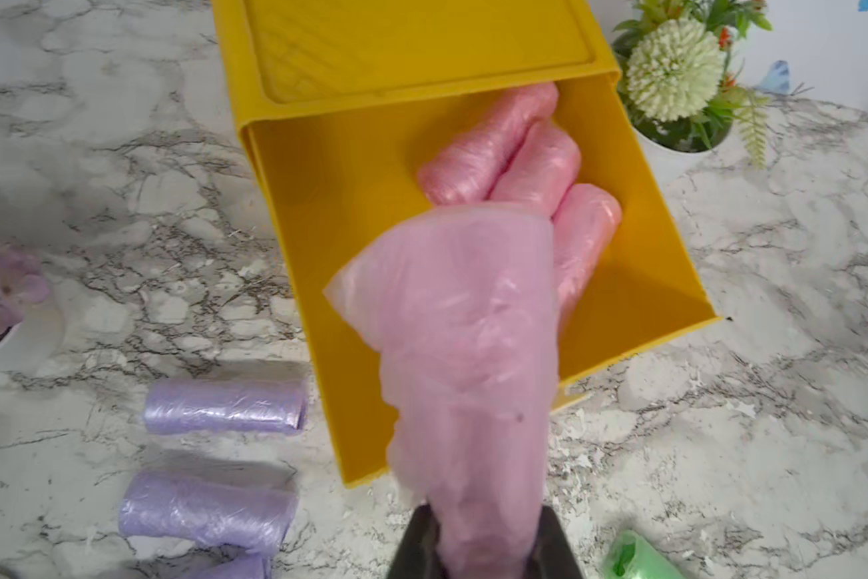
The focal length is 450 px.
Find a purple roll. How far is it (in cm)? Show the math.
Position in the image: (173, 505)
Edge pixels: (123, 500), (290, 524)
Apparent size = sqrt((290 - 123)^2 + (524 - 500)^2) = 169 px
True size: about 10.3 cm
Distance = focal length * true size / apparent size = 450 * 10.3 / 169 = 27.4 cm
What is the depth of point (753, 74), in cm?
57.6
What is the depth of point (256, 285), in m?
0.373
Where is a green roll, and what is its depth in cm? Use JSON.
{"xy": [644, 577], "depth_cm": 33.8}
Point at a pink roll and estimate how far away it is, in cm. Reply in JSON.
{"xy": [457, 177], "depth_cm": 23.5}
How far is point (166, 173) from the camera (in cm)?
38.6
